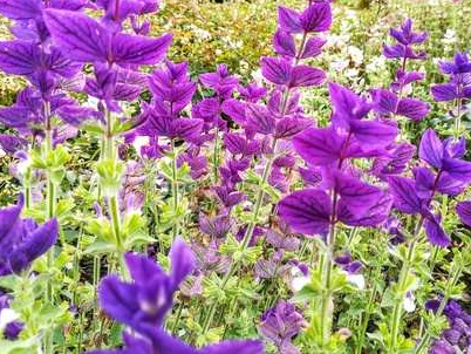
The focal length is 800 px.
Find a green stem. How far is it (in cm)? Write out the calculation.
Pixel: (327, 285)
Opposite edges: (322, 348), (334, 193)
Apparent size = sqrt((334 - 322)^2 + (348 - 193)^2) = 155 px
Real size ≈ 9.0 cm
Depth = focal length * real size / apparent size = 800 * 9.0 / 155 = 46.5 cm
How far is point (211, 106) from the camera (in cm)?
69.9
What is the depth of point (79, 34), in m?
0.42
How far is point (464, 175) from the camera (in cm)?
49.5
